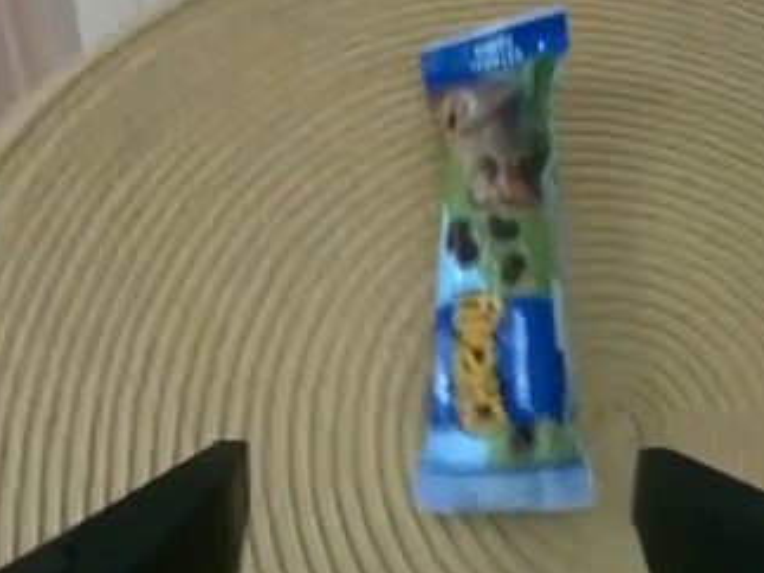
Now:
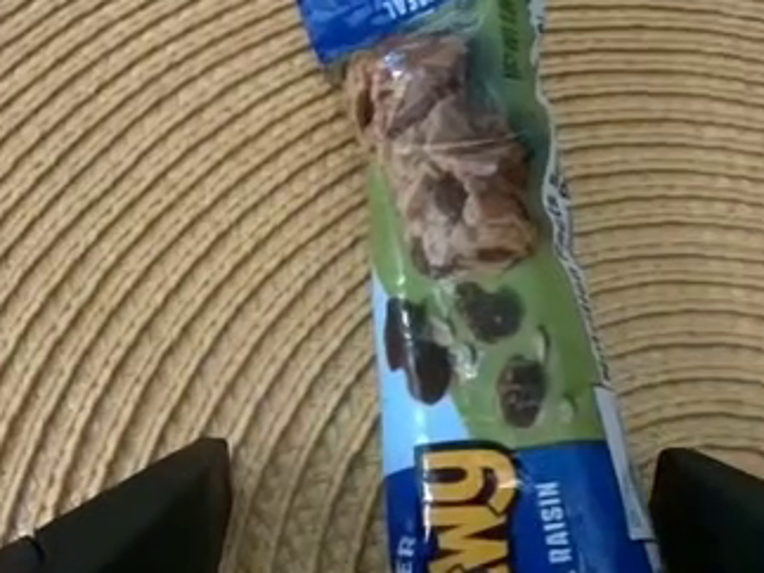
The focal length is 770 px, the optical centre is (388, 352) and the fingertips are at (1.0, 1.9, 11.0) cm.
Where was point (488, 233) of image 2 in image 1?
[509, 191]
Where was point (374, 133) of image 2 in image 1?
[455, 132]
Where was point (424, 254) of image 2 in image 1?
[473, 197]
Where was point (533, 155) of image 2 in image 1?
[539, 157]
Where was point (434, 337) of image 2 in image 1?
[471, 238]
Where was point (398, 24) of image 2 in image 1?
[476, 76]
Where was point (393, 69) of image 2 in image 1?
[470, 101]
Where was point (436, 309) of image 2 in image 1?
[475, 225]
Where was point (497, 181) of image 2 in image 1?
[517, 168]
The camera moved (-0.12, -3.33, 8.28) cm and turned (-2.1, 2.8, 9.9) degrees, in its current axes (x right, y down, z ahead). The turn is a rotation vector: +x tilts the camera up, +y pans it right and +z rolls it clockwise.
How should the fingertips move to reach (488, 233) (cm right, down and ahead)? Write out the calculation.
In image 1: (509, 191)
Lens distortion: small
Without the rotation = (509, 191) rotated by (2.1, -2.8, -9.9) degrees = (440, 147)
Shift in y = 147 - 233 = -86 px
Pixels from centre = 147 - 352 = -205 px
Depth = (focal length · move down - pixels from centre · move ahead) / shift = (770 · (-3.33) - (-205) · 8.28) / (-86) = (-2564.1 - (-1697.4)) / (-86) = -866.7 / (-86) = 10.1 cm
Right of the camera = (x - centre x) · depth / focal length = (488 - 388) · 10.1 / 770 = 1.3 cm
Down from the camera = (y - centre y) · depth / focal length = (233 - 352) · 10.1 / 770 = -1.6 cm
From the fingertips = (right, down, depth) - fingertips = (1.3, -1.6, 10.1) - (1.0, 1.9, 11.0) = (0.3, -3.5, -0.9) cm
Between the fingers? no
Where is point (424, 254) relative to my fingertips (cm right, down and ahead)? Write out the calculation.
In image 1: (473, 197)
Lens distortion: small
Without the rotation = (473, 197) rotated by (2.1, -2.8, -9.9) degrees = (405, 159)
Shift in y = 159 - 254 = -95 px
Pixels from centre = 159 - 352 = -193 px
Depth = (focal length · move down - pixels from centre · move ahead) / shift = (770 · (-3.33) - (-193) · 8.28) / (-95) = (-2564.1 - (-1598.04)) / (-95) = -966.06 / (-95) = 10.2 cm
Right of the camera = (x - centre x) · depth / focal length = (424 - 388) · 10.2 / 770 = 0.5 cm
Down from the camera = (y - centre y) · depth / focal length = (254 - 352) · 10.2 / 770 = -1.3 cm
From the fingertips = (right, down, depth) - fingertips = (0.5, -1.3, 10.2) - (1.0, 1.9, 11.0) = (-0.5, -3.2, -0.8) cm
Between the fingers? no
